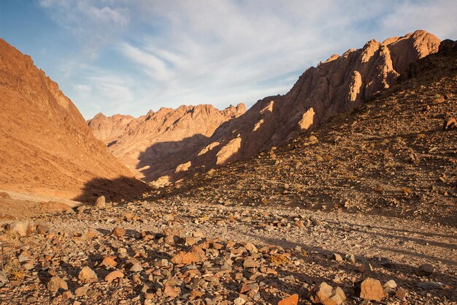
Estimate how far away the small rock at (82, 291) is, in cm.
587.9
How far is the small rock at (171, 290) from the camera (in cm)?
583.6
